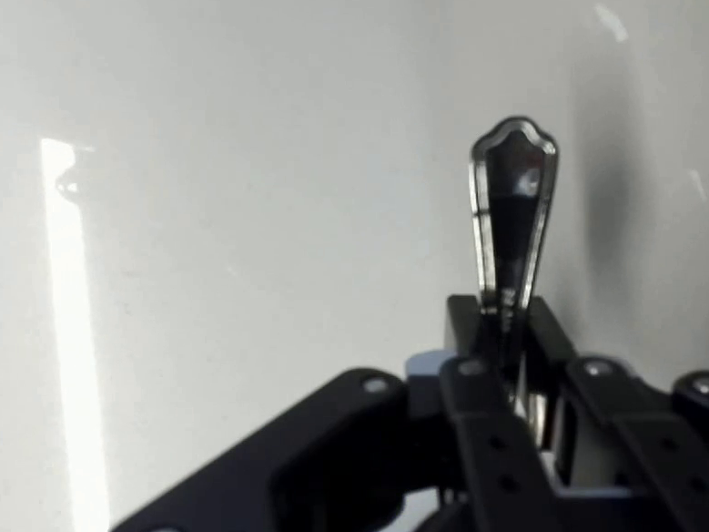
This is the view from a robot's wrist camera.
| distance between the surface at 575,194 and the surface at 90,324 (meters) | 0.165 |
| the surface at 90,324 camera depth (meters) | 0.226 |
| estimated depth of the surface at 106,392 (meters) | 0.223 |
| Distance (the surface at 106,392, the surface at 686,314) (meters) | 0.188 |
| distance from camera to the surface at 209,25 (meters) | 0.229 |
